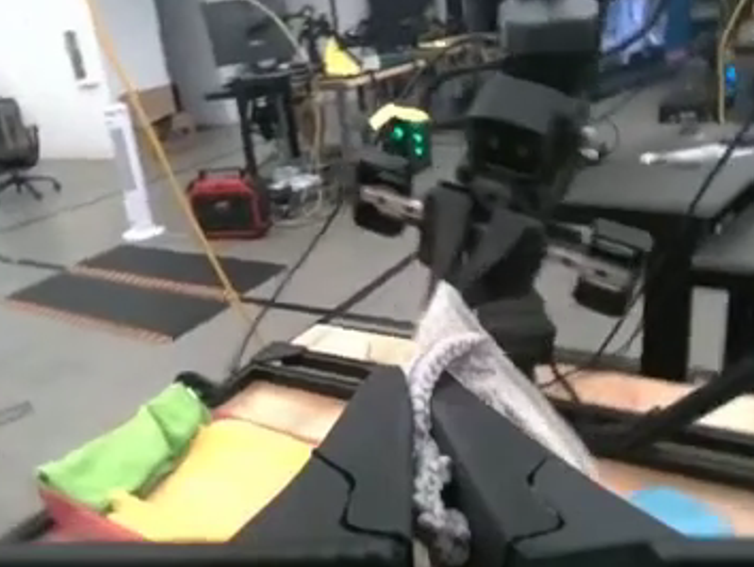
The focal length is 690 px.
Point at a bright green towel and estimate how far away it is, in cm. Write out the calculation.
Pixel: (126, 459)
Opposite edges: (66, 496), (205, 409)
Span in pixels = √((205 - 66)² + (496 - 409)²) = 164 px
Physical span ≈ 16.6 cm
Distance from the camera = focal length · physical span / span in pixels = 690 · 16.6 / 164 = 69.8 cm
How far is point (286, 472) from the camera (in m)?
0.681
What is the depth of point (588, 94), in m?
0.434
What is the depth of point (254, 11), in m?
4.531
